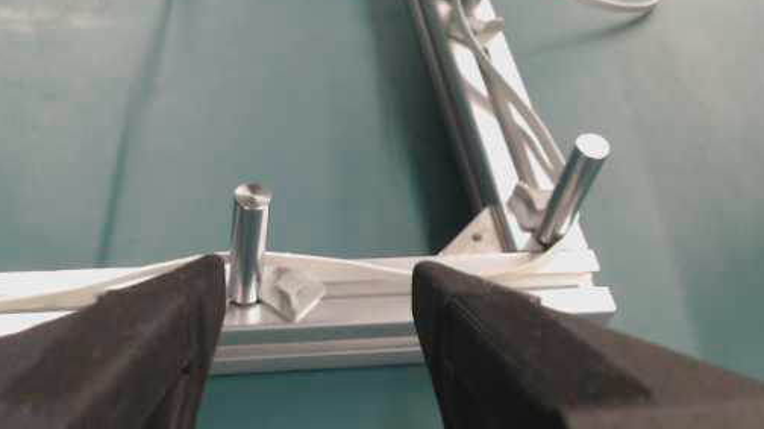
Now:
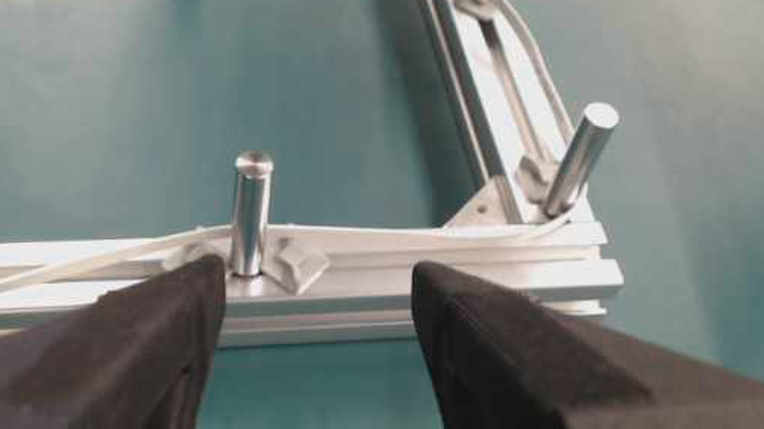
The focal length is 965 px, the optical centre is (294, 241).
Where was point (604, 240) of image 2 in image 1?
[596, 267]
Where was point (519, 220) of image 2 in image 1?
[513, 248]
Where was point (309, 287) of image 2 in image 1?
[307, 315]
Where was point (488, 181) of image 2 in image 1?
[483, 208]
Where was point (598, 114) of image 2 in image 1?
[588, 144]
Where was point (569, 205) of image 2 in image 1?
[561, 233]
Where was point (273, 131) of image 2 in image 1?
[271, 159]
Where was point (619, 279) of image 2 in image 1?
[611, 306]
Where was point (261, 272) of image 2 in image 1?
[259, 300]
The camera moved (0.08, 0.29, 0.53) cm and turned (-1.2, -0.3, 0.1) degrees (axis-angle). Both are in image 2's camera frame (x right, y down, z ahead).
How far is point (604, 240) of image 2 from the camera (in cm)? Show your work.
Same point in image 1: (596, 267)
Lens distortion: small
With the camera's turn undone = (596, 267) rotated by (1.2, 0.3, -0.1) degrees = (601, 246)
Disparity in y = 246 − 240 = 6 px, too small to triangulate
Depth by eye ≈ 37.0 cm
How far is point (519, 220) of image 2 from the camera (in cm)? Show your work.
Same point in image 1: (513, 248)
Lens distortion: small
With the camera's turn undone = (513, 248) rotated by (1.2, 0.3, -0.1) degrees = (518, 227)
Disparity in y = 227 − 220 = 7 px, too small to triangulate
Depth by eye ≈ 37.8 cm
